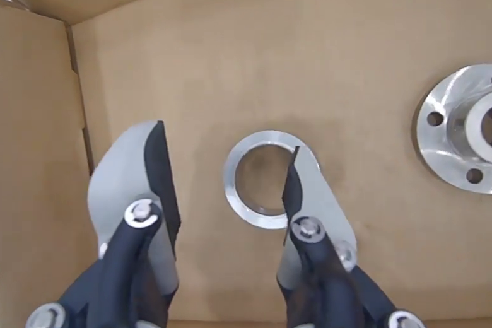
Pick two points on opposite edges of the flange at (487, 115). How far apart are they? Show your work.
Actual span ~ 5.7 cm
Opposite edges: (487, 64), (487, 194)
Span in the image = 194 - 64 = 130 px
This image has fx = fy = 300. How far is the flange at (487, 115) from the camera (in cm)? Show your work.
Distance from the camera = focal length * actual span / span in the image = 300 * 5.7 / 130 = 13.2 cm
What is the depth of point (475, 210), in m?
0.134
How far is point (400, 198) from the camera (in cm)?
14.3
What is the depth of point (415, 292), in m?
0.143
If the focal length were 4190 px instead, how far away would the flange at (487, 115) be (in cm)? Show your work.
Distance from the camera = focal length * actual span / span in the image = 4190 * 5.7 / 130 = 183.7 cm
